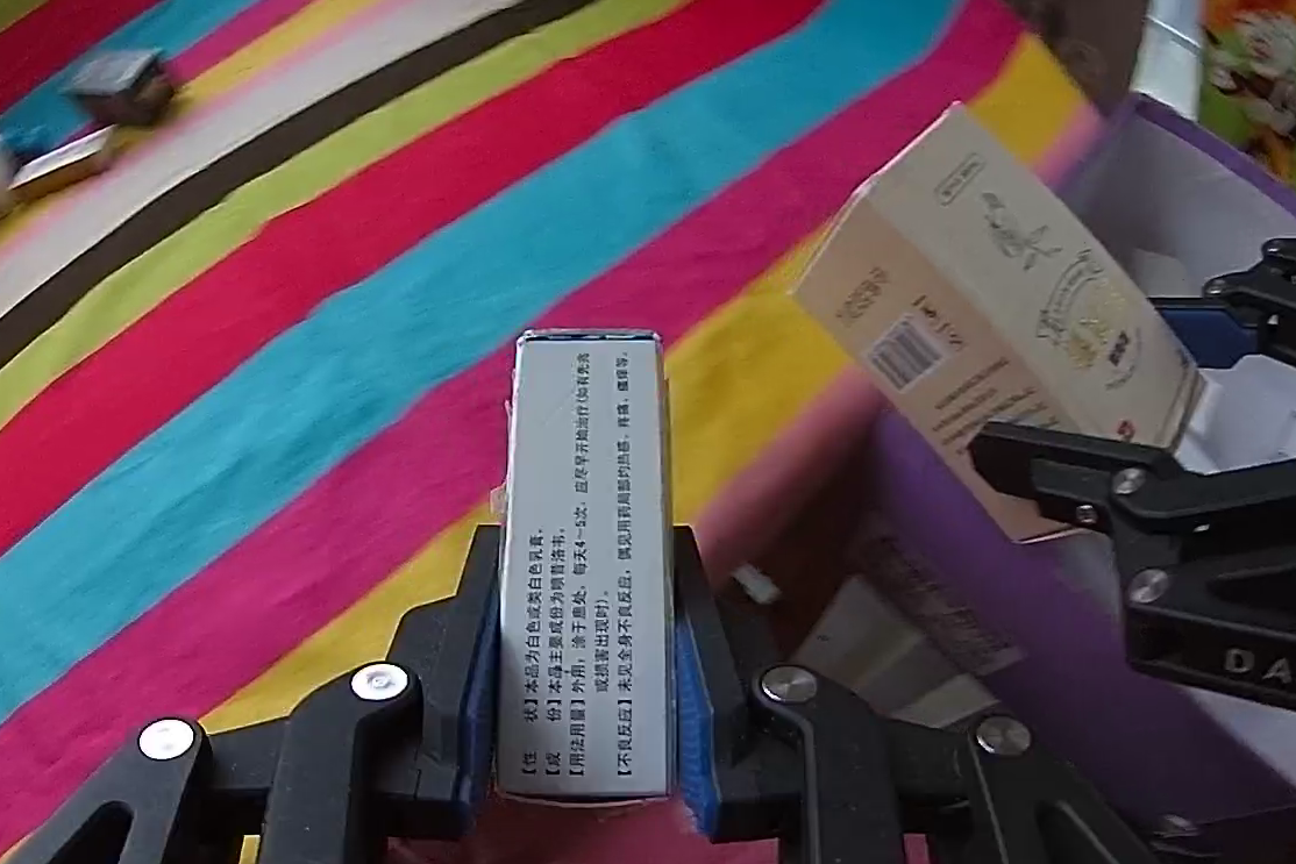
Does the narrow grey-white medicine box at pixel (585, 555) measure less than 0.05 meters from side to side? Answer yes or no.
Yes
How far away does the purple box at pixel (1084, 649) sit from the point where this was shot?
About 15.8 centimeters
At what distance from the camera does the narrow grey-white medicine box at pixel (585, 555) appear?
About 9.7 centimeters
